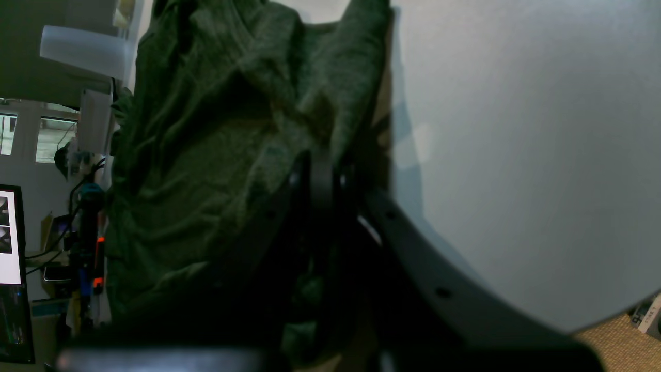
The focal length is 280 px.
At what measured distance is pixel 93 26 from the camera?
627 mm

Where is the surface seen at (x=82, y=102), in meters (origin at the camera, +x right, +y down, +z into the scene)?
(-0.600, -0.202, 0.675)

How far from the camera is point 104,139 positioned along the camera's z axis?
713 mm

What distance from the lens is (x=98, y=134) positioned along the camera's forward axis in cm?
70.2

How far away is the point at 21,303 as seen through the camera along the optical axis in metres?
0.79

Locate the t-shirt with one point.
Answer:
(206, 155)

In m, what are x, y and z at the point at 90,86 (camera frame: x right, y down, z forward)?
(-0.577, -0.240, 0.670)

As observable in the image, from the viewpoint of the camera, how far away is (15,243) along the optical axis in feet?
2.55

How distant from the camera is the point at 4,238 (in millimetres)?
766

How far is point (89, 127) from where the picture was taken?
27.20 inches

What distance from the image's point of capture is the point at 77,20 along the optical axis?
617 mm
